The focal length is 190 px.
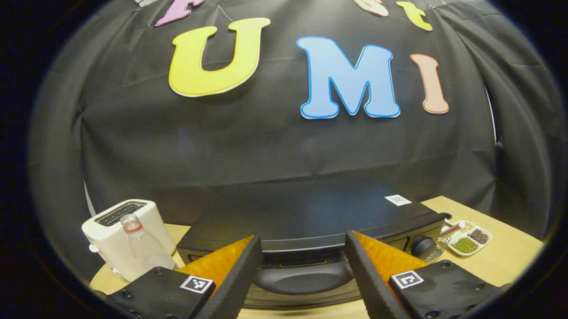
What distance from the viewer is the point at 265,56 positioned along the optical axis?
1.580ft

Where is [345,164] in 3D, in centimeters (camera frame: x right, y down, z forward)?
(18.9, 1.8, 54.2)

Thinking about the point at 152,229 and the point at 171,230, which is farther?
the point at 171,230

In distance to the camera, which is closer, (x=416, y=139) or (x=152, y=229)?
(x=152, y=229)

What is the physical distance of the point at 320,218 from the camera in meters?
0.231

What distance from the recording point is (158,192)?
1.701 ft

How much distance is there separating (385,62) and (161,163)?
87.6 cm

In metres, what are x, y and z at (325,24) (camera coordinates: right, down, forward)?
(0.140, -0.556, 0.475)

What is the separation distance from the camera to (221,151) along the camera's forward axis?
1.692 feet

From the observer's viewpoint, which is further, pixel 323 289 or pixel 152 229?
pixel 152 229

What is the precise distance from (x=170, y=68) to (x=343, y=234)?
680 mm

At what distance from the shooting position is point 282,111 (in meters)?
0.511

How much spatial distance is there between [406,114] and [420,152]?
17.6 cm

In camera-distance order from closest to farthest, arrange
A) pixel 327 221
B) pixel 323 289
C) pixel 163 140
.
pixel 323 289
pixel 327 221
pixel 163 140

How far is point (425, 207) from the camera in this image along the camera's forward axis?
8.09 inches

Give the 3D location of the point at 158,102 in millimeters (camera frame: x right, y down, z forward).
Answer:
(-413, -205, 466)

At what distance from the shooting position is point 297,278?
14.1cm

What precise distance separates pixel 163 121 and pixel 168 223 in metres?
0.413

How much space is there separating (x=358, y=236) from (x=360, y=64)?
606 mm

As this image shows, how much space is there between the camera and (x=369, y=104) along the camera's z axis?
518mm

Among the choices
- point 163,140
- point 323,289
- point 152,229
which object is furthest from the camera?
point 163,140

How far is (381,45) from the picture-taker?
1.625 ft

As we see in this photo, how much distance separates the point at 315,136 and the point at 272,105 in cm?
16.2
